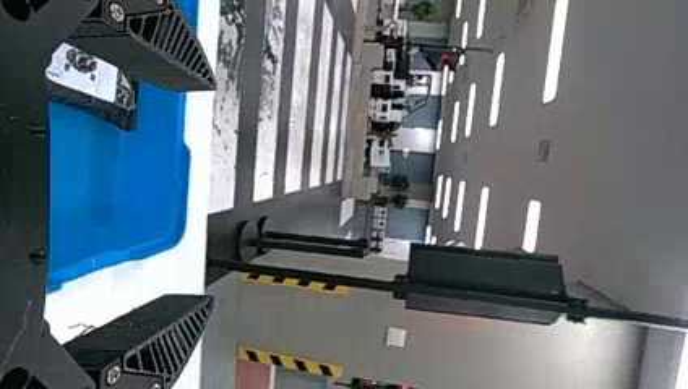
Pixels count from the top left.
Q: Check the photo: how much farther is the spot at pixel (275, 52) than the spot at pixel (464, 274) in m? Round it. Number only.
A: 1.1
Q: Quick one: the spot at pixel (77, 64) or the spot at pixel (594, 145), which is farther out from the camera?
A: spot at pixel (594, 145)
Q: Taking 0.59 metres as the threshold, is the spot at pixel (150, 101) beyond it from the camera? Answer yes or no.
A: no
